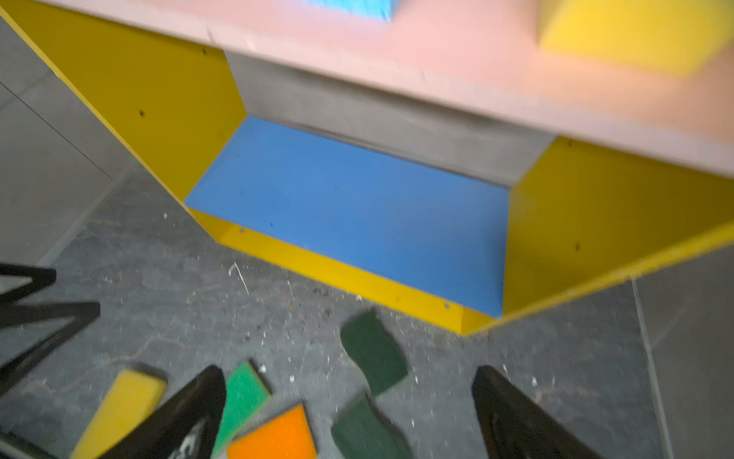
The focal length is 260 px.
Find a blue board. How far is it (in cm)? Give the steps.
Position in the image: (406, 220)
Endpoints: (221, 152), (504, 254)
Span in pixels = √((504 − 221)² + (254 − 152)²) = 301 px
Real span ≈ 48.4 cm
Distance from the camera = focal length × real span ÷ span in pixels = 260 × 48.4 ÷ 301 = 41.8 cm
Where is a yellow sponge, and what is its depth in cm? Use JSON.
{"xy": [620, 31], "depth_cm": 11.9}
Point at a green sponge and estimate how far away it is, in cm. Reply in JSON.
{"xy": [248, 396], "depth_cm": 39.4}
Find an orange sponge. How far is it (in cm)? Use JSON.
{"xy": [281, 440], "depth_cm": 36.9}
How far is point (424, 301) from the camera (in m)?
0.470
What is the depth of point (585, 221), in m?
0.236
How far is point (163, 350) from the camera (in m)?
0.441
